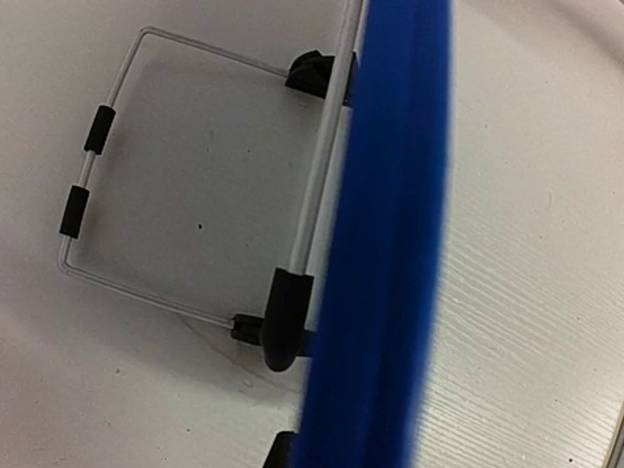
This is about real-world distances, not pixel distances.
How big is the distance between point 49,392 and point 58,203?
0.343ft

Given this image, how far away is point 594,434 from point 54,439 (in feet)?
1.18

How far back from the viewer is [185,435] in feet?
0.70

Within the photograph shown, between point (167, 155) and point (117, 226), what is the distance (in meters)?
0.05

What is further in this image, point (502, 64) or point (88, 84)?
point (502, 64)

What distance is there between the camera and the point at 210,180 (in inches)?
9.81

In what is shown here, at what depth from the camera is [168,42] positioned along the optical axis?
26.4cm

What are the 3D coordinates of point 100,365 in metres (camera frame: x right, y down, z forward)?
(-0.111, 0.070, 0.211)

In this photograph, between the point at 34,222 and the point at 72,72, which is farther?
the point at 72,72

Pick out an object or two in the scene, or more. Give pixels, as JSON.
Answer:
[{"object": "wire stand", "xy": [105, 148]}]

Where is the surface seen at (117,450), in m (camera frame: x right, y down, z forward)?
(-0.102, 0.115, 0.202)

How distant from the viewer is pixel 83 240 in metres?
0.22

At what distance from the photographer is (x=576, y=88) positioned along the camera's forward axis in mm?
351

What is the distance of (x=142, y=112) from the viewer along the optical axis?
0.25 meters

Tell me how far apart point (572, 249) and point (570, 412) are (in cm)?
12.2

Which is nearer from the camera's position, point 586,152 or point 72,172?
point 72,172

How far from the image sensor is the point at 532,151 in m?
0.31

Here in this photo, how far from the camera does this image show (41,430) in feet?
0.63
